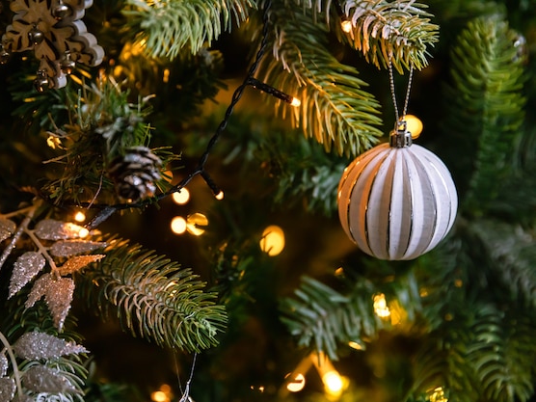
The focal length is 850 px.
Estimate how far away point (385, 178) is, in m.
0.454
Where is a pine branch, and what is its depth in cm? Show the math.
Location: (485, 108)
Endpoints: (481, 212), (489, 17)
Size in the image = sqrt((489 - 481)**2 + (212 - 17)**2) = 195 px
Actual size ~ 12.3 cm
Distance from the camera = focal length * actual size / size in the image = 850 * 12.3 / 195 = 53.6 cm
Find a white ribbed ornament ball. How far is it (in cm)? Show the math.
Location: (397, 200)
Endpoints: (386, 258), (405, 124)
Size in the image = sqrt((405 - 386)**2 + (258 - 124)**2) = 135 px
Actual size ~ 7.3 cm
Distance from the camera = focal length * actual size / size in the image = 850 * 7.3 / 135 = 46.0 cm
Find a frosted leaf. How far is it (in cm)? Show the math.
Location: (44, 346)
Endpoints: (13, 345), (88, 351)
Size in the image = sqrt((88 - 13)**2 + (351 - 345)**2) = 75 px
Actual size ~ 3.7 cm
Distance from the camera = focal length * actual size / size in the image = 850 * 3.7 / 75 = 41.9 cm
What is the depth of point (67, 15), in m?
0.409
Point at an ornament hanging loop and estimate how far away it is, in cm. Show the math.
Location: (400, 120)
Endpoints: (390, 55), (401, 147)
Size in the image = sqrt((401 - 390)**2 + (147 - 55)**2) = 93 px
Actual size ~ 5.0 cm
Distance from the camera = focal length * actual size / size in the image = 850 * 5.0 / 93 = 45.7 cm
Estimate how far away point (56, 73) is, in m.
0.422
